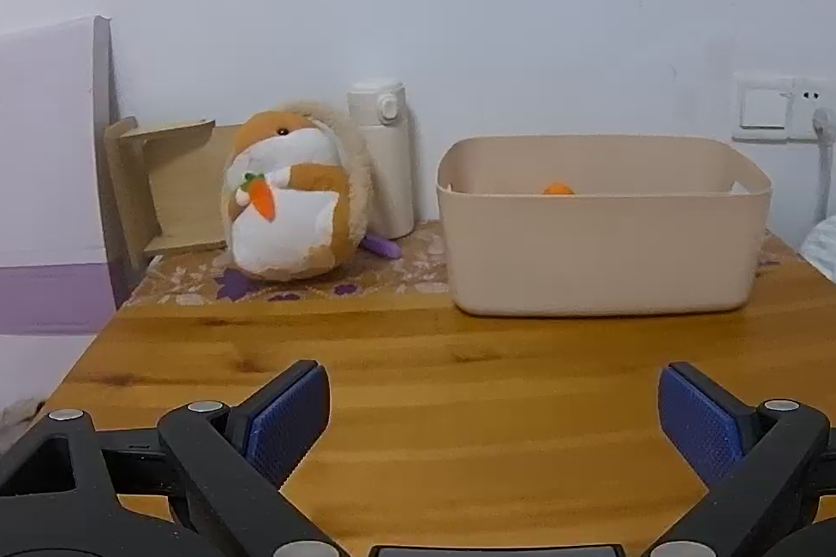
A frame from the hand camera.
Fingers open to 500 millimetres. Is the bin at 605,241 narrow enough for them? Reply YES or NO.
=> YES
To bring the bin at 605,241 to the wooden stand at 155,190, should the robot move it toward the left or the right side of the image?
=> Left
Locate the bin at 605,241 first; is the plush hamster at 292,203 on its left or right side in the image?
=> Left
